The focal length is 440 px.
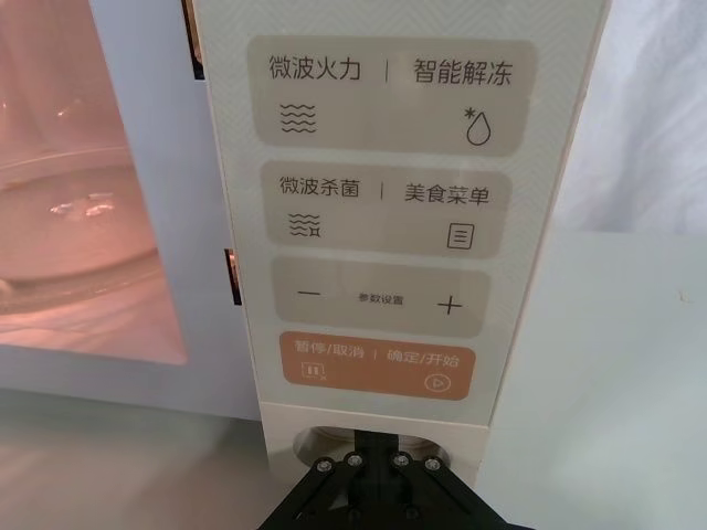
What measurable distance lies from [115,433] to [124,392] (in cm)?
2.3

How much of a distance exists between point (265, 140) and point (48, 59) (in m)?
0.412

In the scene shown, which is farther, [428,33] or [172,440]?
[172,440]

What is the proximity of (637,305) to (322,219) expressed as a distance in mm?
290

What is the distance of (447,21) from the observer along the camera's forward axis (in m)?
0.082

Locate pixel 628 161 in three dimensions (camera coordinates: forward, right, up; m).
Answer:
(0.430, 0.274, 0.106)

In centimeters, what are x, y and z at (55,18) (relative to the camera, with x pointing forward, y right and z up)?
(37.0, -25.4, 21.4)

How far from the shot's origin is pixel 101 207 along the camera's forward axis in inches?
11.98

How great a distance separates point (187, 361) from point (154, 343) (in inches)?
1.03

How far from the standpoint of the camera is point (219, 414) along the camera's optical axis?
0.203 metres

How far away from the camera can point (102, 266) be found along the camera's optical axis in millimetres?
243

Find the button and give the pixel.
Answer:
(429,451)

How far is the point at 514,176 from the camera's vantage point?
0.316 feet

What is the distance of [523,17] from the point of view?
0.080 m

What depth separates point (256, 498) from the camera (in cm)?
18.5

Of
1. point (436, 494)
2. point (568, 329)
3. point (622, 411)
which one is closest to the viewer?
point (436, 494)

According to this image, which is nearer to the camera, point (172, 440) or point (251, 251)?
point (251, 251)

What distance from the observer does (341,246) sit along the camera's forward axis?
0.112 m
